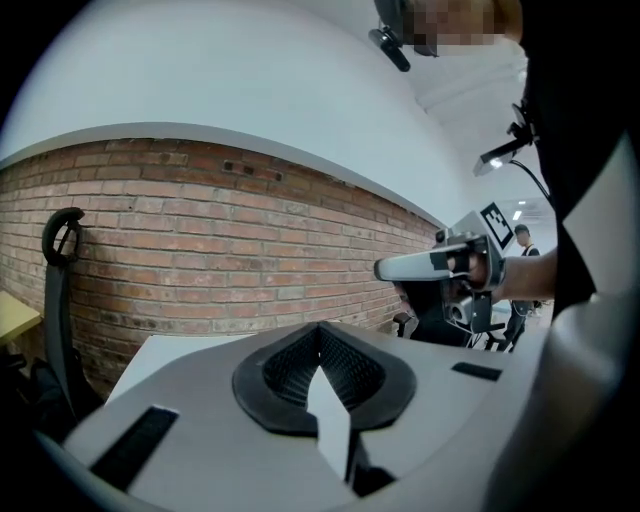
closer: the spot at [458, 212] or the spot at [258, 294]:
The spot at [258, 294]
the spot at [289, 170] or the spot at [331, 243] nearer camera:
The spot at [289, 170]
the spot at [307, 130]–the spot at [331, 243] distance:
46.8 cm
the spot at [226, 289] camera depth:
47.0 cm
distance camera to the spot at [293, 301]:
60.2 cm
